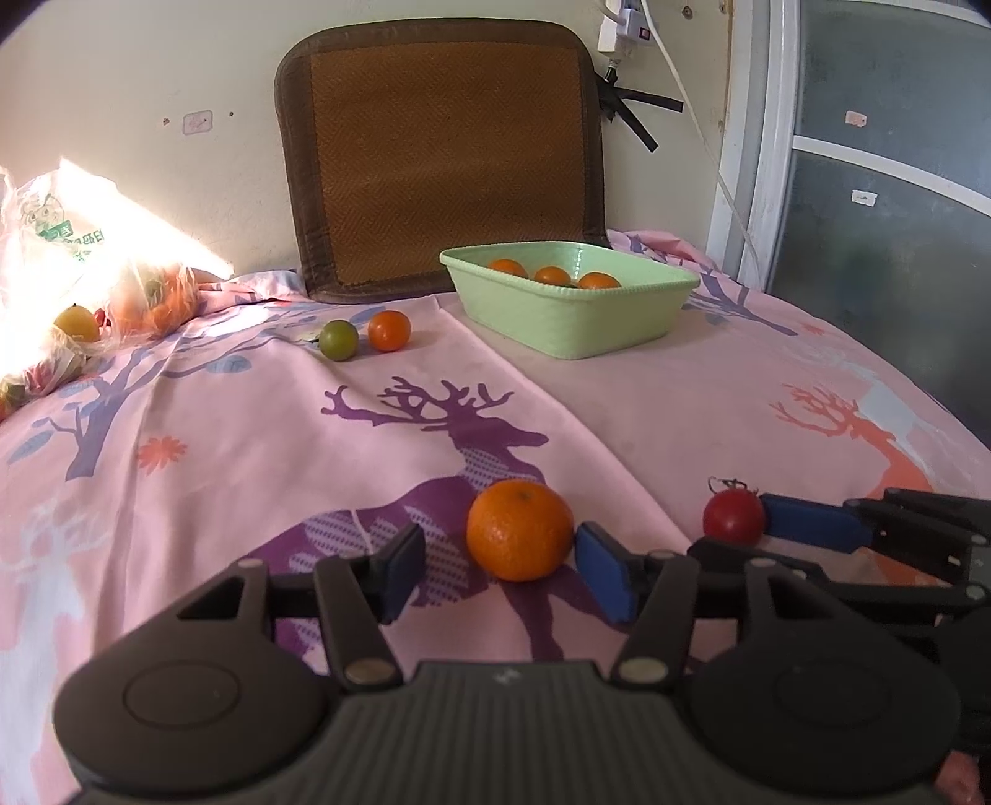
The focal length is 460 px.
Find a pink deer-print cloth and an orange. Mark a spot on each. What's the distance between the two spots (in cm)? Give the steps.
Pink deer-print cloth: at (211, 445), depth ≈ 20.6 cm
Orange: at (521, 526), depth ≈ 14.7 cm
Gap in the image plane ≈ 16.0 cm
Depth gap = 20.6 - 14.7 = 5.9 cm
Straight-line distance = sqrt(gap in the image plane^2 + depth gap^2) = sqrt(16.0^2 + 5.9^2) = 17.1 cm
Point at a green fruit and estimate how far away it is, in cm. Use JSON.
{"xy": [339, 336], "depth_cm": 28.2}
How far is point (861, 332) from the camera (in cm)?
50.3
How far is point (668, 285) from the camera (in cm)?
30.1
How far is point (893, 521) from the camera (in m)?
0.12
